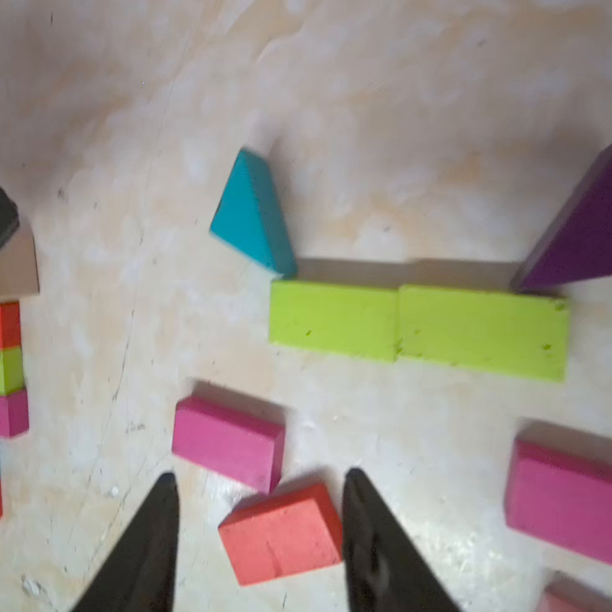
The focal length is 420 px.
Question: Which way, left or right in the image, would the teal wedge located at <252, 214> be shoved if the purple wedge located at <601, 229> were pushed straight into it?
Answer: Left

Question: If the image is given a quarter turn clockwise, would the teal wedge located at <252, 214> end up below or above the purple wedge located at <601, 229>?
Answer: Above

Question: If the camera may only move in a straight line, which of the purple wedge located at <601, 229> or the loose red block located at <281, 534> is the longer trip to bump?
Answer: The loose red block

